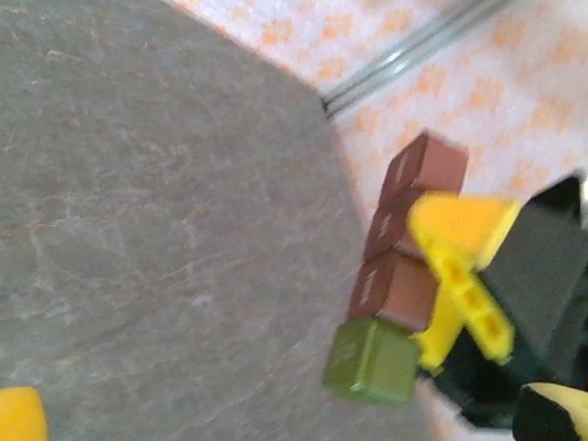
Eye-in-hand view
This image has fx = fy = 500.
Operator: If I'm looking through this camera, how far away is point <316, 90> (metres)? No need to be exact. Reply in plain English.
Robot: Relative to the camera, point <316, 90> sits at a depth of 0.84 m.
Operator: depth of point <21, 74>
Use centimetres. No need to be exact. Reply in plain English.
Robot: Point <21, 74> sits 38 cm from the camera.
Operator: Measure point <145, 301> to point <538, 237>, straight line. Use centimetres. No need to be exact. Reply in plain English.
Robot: The Euclidean distance from point <145, 301> to point <538, 237> measures 29 cm.
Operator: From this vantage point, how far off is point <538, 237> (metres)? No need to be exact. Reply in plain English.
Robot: From the lens, point <538, 237> is about 0.19 m away.
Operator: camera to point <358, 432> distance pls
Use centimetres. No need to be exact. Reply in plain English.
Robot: Relative to the camera, point <358, 432> sits at a depth of 53 cm.
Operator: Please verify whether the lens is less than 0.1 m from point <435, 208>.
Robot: No
